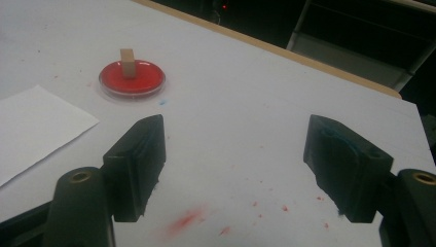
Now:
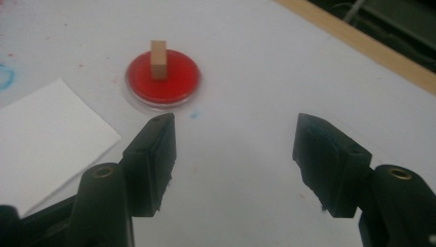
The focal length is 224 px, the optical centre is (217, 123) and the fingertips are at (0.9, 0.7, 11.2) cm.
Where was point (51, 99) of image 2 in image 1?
[29, 99]
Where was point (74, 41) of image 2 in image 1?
[48, 61]
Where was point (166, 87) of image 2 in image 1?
[135, 83]
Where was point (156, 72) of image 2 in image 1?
[127, 69]
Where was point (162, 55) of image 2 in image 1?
[131, 59]
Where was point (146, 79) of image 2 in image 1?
[118, 77]
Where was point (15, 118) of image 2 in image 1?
out of view
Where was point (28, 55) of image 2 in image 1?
[4, 71]
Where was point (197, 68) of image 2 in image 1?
[161, 70]
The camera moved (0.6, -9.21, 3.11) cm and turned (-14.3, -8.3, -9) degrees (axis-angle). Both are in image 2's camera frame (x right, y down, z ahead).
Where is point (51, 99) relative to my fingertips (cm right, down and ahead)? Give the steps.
In image 1: (29, 99)
Lens distortion: small
Without the rotation = (29, 99) rotated by (14.3, 8.3, 9) degrees = (78, 19)
Parallax in y = 19 − 99 = -80 px
Pixels from centre = 19 − 123 = -104 px
Depth = (focal length × move down − pixels from centre × move ahead) ÷ parallax = (224 × (-9.21) − (-104) × 3.11) ÷ (-80) = (-2063.04 − (-323.44)) ÷ (-80) = -1739.6 ÷ (-80) = 21.7 cm
Right of the camera ≈ -16.2 cm
Down from the camera ≈ -2.4 cm
From the fingertips = (right, down, depth) − fingertips = (-16.2, -2.4, 21.7) − (0.9, 0.7, 11.2) = (-17.1, -3.1, 10.5) cm
Is that point where the fingertips would close? no
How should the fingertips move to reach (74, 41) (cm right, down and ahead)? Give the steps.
In image 1: (48, 61)
Lens distortion: small
Without the rotation = (48, 61) rotated by (14.3, 8.3, 9) degrees = (94, -21)
Parallax in y = -21 − 41 = -62 px
Pixels from centre = -21 − 123 = -144 px
Depth = (focal length × move down − pixels from centre × move ahead) ÷ parallax = (224 × (-9.21) − (-144) × 3.11) ÷ (-62) = (-2063.04 − (-447.84)) ÷ (-62) = -1615.2 ÷ (-62) = 26.1 cm
Right of the camera ≈ -16.9 cm
Down from the camera ≈ -9.6 cm
From the fingertips = (right, down, depth) − fingertips = (-16.9, -9.6, 26.1) − (0.9, 0.7, 11.2) = (-17.8, -10.3, 14.9) cm
Is that point where the fingertips would close? no
